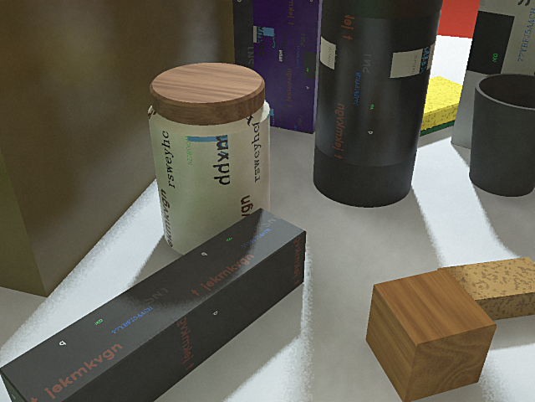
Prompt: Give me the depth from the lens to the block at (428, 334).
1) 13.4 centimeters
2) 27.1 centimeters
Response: 2) 27.1 centimeters

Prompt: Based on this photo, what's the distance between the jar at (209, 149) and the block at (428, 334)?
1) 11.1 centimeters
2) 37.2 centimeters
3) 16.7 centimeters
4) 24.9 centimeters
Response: 3) 16.7 centimeters

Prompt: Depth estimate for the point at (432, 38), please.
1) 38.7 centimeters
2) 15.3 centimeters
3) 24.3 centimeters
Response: 1) 38.7 centimeters

